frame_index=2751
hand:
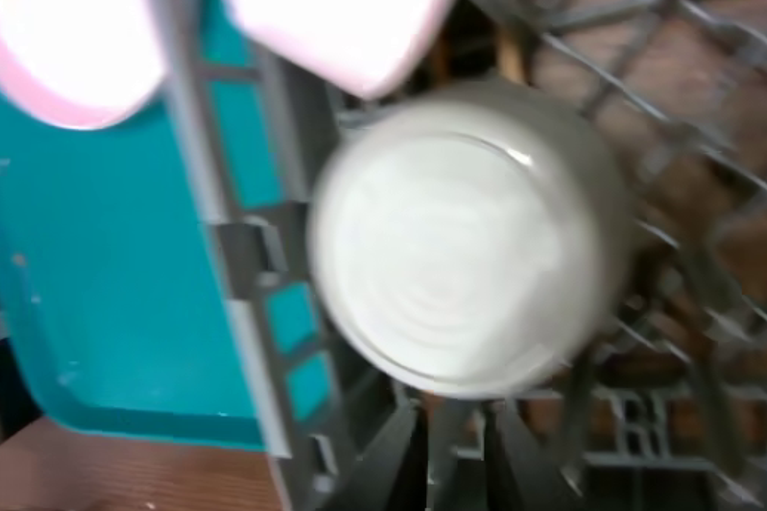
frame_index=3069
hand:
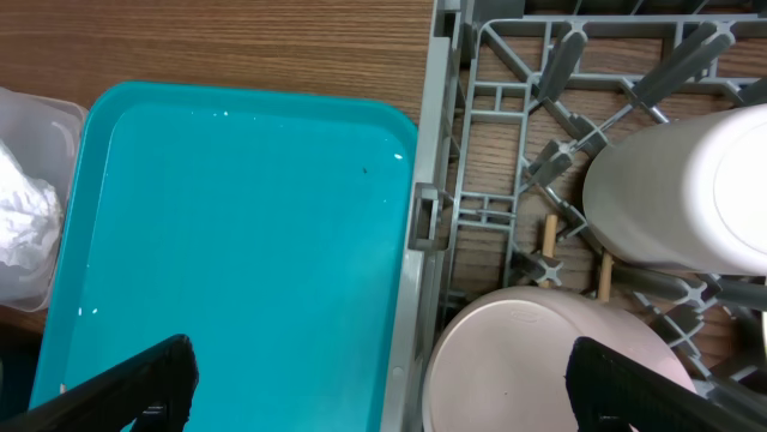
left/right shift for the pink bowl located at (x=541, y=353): 6.7 cm to the right
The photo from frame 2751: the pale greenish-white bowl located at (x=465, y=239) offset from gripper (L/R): 0.4 cm to the right
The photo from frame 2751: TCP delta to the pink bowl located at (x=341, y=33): 3.4 cm to the left, then 7.1 cm up, then 8.6 cm forward
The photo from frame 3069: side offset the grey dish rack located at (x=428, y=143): 2.1 cm to the right
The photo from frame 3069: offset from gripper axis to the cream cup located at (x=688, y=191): 10.7 cm to the right, then 2.3 cm up
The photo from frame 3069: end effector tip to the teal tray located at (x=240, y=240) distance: 23.6 cm
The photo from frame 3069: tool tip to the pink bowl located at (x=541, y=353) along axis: 5.2 cm
